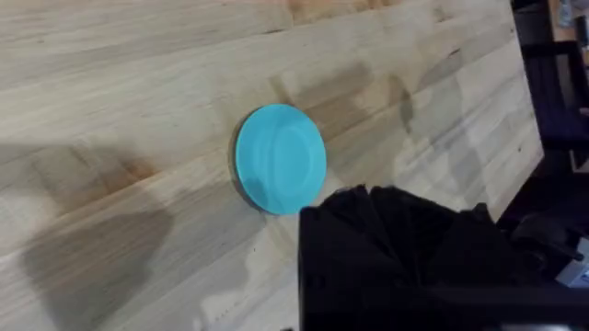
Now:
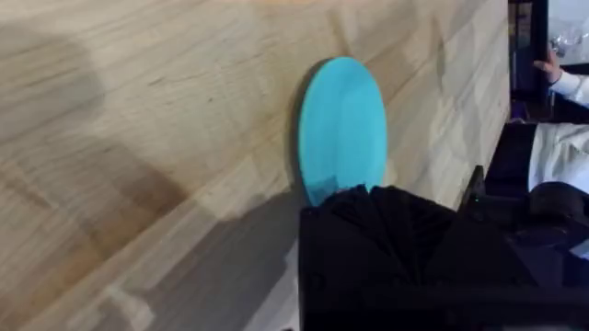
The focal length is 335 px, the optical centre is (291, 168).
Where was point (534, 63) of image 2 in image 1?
[580, 111]
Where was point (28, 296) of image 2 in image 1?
[73, 200]
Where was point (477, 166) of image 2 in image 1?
[479, 203]
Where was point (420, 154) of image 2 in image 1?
[379, 180]
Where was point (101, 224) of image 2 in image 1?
[109, 177]
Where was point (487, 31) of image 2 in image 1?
[484, 83]
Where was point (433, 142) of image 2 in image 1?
[400, 172]
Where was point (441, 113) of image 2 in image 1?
[410, 149]
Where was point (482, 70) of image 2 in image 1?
[480, 116]
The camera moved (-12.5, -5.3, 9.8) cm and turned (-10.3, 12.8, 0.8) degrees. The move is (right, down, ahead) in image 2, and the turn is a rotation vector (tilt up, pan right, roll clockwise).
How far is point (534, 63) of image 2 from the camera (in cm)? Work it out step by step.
Same point in image 1: (580, 111)
Lens distortion: small
Without the rotation = (580, 111) rotated by (10.3, -12.8, -0.8) degrees = (477, 56)
Shift in x = 477 - 534 = -57 px
Pixels from centre = 477 - 291 = 186 px
Depth = (focal length * move right - pixels from centre * move ahead) / shift = (335 * (-12.5) - 186 * 9.8) / (-57) = (-4187.5 - 1822.8) / (-57) = -6010.3 / (-57) = 105.4 cm
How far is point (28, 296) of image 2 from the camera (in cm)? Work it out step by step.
Same point in image 1: (73, 200)
Lens distortion: small
Without the rotation = (73, 200) rotated by (10.3, -12.8, -0.8) degrees = (-53, 144)
Shift in y = 144 - 296 = -152 px
Pixels from centre = 144 - 168 = -24 px
Depth = (focal length * move down - pixels from centre * move ahead) / shift = (335 * (-5.3) - (-24) * 9.8) / (-152) = (-1775.5 - (-235.2)) / (-152) = -1540.3 / (-152) = 10.1 cm
